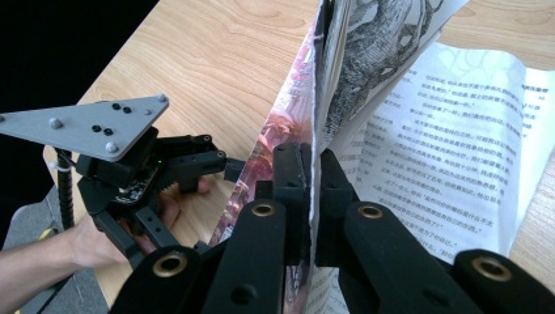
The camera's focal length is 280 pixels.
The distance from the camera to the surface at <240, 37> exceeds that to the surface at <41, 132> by one hundred eighty-seven millimetres.
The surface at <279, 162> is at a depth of ninety-five millimetres.
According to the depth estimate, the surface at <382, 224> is sixty-nine millimetres from the camera.
